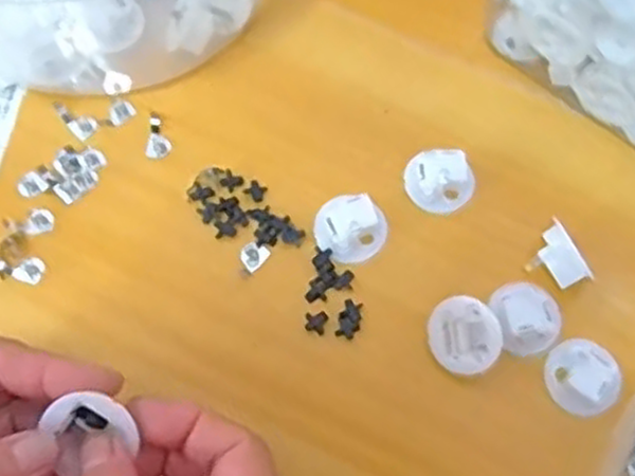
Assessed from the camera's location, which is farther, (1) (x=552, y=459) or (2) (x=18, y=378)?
(1) (x=552, y=459)

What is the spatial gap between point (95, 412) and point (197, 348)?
8.1cm

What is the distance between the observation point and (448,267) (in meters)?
0.369

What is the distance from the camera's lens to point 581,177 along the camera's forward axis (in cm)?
38.4

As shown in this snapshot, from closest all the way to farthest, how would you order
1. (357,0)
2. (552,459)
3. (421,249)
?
1. (552,459)
2. (421,249)
3. (357,0)

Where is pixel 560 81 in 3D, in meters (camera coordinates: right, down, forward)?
(0.121, -0.078, 0.398)

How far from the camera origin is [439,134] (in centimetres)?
39.6

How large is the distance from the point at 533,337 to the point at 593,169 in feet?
0.303

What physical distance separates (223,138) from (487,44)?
14.4 cm

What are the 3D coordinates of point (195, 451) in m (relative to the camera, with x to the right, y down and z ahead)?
(-0.041, 0.071, 0.271)

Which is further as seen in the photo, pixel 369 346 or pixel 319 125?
pixel 319 125

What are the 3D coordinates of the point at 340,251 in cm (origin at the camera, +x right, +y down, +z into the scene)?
(1.0, 0.6, 36.6)

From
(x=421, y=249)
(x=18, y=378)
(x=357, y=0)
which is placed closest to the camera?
(x=18, y=378)

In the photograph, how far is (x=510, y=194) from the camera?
38.3cm

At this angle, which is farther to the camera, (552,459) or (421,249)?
(421,249)

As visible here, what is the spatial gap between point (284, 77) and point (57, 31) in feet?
0.368

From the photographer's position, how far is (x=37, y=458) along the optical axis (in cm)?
26.4

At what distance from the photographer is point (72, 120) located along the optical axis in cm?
39.5

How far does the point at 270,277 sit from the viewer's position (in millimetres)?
363

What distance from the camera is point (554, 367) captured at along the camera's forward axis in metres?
0.346

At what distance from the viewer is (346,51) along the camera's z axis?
0.416 meters

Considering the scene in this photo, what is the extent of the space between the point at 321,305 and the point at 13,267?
139 millimetres

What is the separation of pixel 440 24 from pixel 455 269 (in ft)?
0.453
